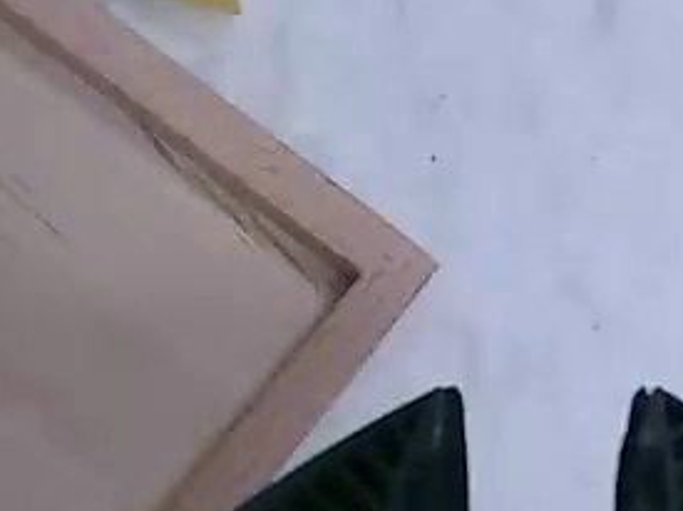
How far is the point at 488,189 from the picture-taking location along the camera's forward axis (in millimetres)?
196

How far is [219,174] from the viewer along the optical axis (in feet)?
0.638

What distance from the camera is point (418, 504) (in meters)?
0.115

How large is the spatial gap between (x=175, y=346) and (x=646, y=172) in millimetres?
87

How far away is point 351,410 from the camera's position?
0.186 m

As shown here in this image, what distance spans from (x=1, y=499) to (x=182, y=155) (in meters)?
0.061

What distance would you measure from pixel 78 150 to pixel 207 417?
0.162 feet

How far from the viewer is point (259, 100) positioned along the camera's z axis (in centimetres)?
19.9

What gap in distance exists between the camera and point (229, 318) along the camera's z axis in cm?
19.0

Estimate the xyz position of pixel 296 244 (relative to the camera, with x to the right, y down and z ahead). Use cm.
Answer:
(-0.7, -0.2, 19.4)

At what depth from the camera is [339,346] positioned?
18.8cm

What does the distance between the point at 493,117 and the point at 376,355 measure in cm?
4.8

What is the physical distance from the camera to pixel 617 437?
0.186 metres

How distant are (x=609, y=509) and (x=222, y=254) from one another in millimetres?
77

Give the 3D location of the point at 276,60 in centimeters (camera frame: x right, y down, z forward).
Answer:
(-1.1, -3.4, 20.1)

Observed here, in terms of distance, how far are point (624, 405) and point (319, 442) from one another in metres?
0.052

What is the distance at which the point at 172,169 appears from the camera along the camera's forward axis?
19.5 centimetres

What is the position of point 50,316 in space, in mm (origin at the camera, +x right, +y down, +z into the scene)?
(-45, 10, 189)
